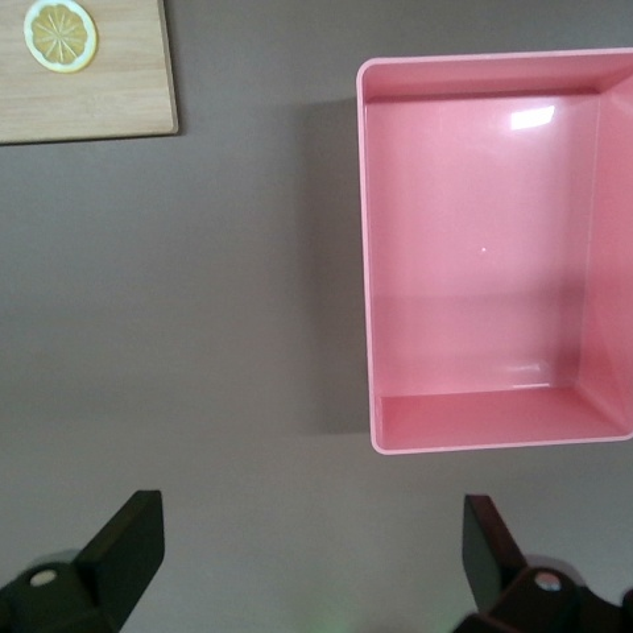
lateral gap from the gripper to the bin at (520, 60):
14 centimeters to the right
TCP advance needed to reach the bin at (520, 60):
24 centimeters
